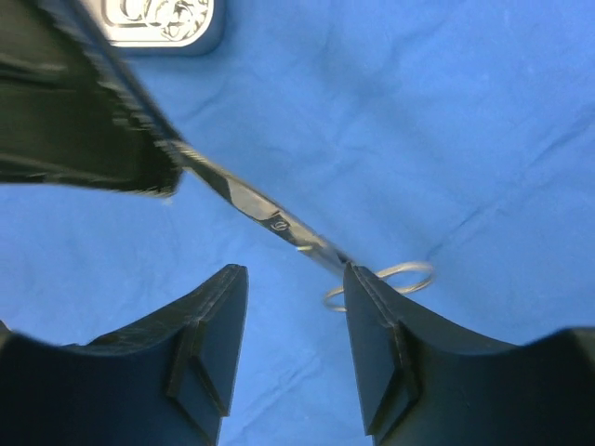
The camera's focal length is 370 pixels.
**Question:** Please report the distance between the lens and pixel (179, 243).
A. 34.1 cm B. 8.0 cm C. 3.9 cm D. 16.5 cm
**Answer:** A. 34.1 cm

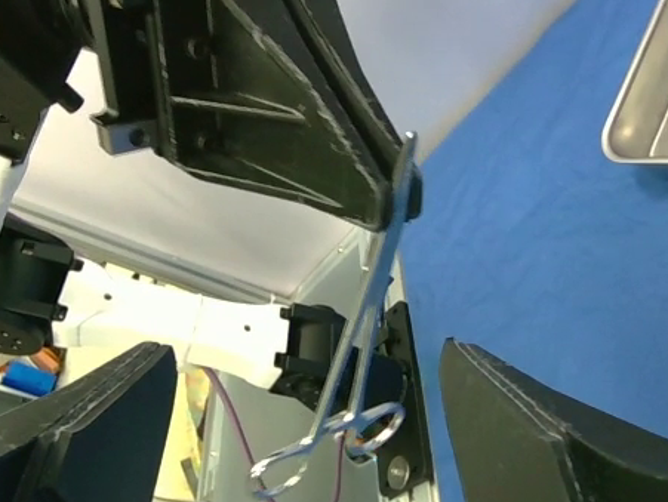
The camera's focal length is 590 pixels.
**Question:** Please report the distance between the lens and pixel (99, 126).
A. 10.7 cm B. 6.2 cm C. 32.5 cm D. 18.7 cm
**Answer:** D. 18.7 cm

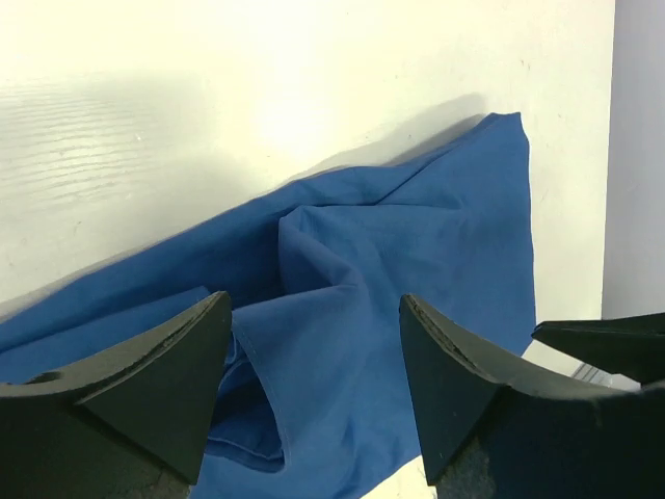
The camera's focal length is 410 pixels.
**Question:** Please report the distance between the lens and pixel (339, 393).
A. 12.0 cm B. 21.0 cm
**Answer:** B. 21.0 cm

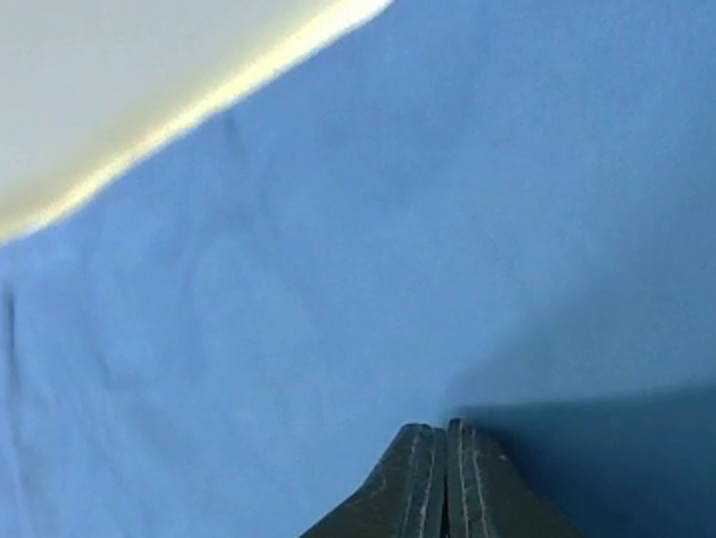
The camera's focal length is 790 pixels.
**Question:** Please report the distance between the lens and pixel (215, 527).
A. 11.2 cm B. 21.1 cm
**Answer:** B. 21.1 cm

